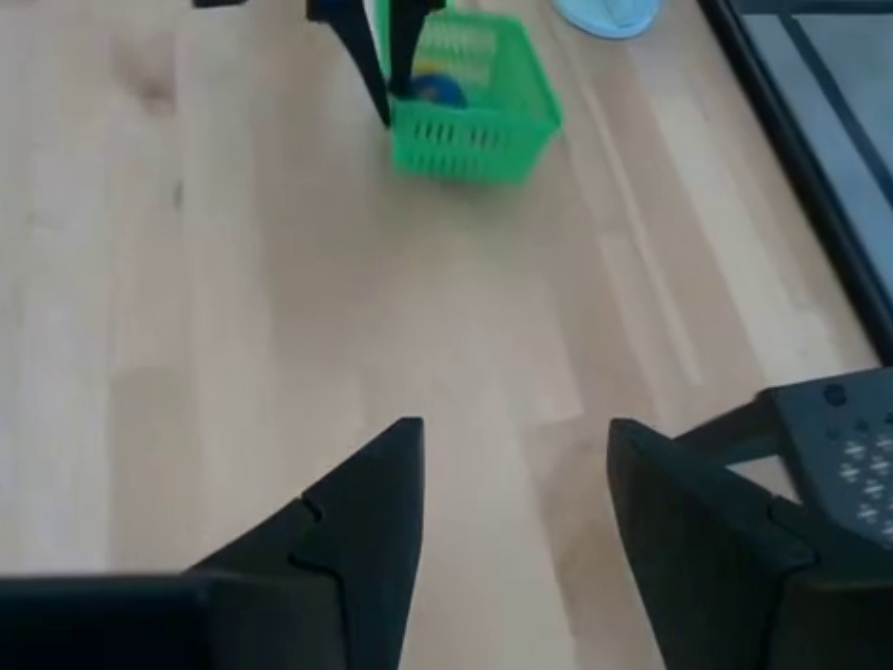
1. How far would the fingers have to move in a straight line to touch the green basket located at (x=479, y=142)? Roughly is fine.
328 mm.
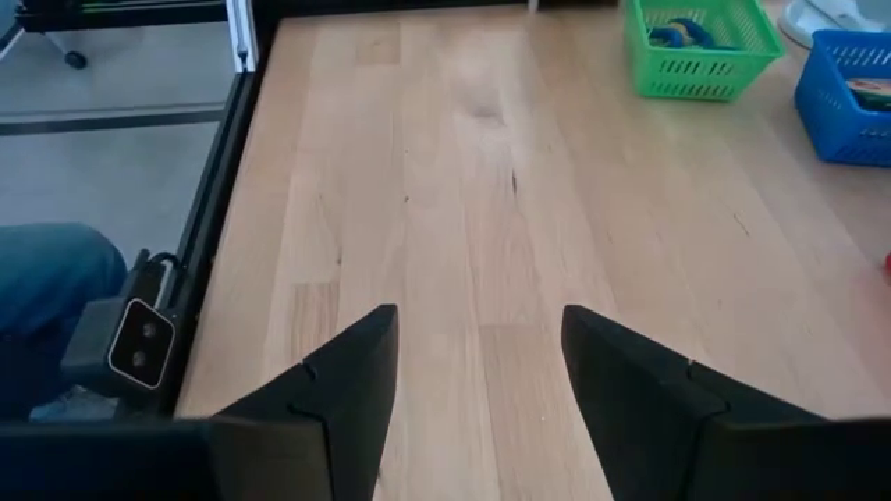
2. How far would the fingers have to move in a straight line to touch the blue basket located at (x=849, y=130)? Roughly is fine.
394 mm.
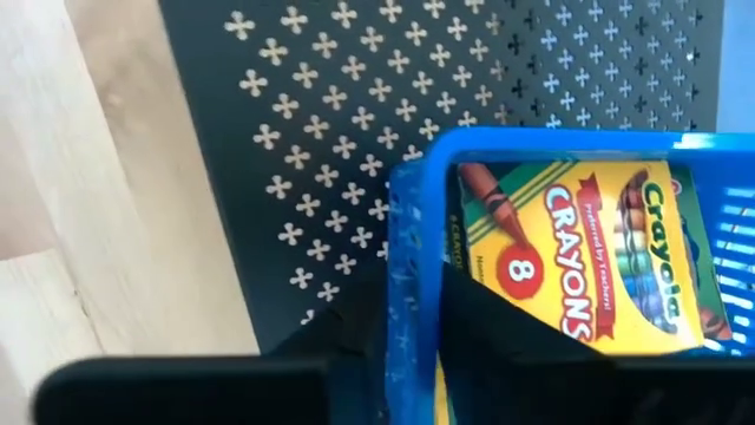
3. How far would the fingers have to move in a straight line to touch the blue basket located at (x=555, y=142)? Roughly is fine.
51 mm.
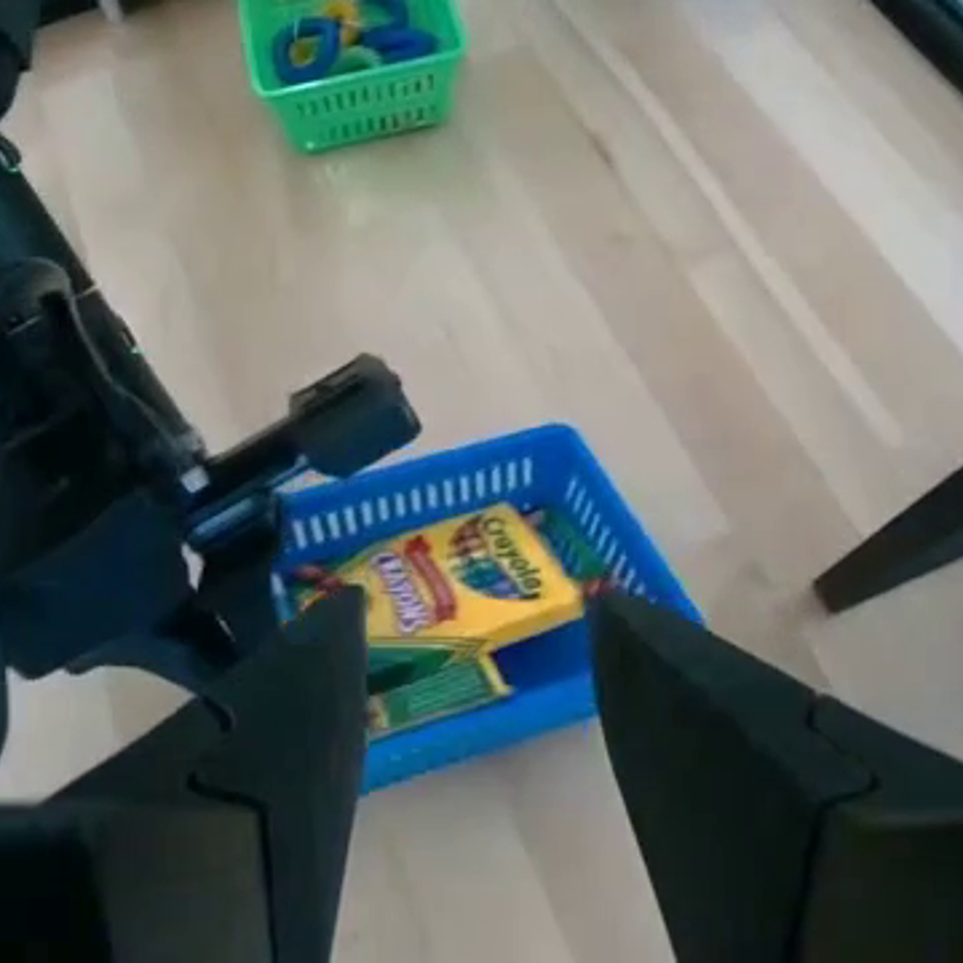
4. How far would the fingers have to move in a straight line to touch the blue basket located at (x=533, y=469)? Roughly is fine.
251 mm.
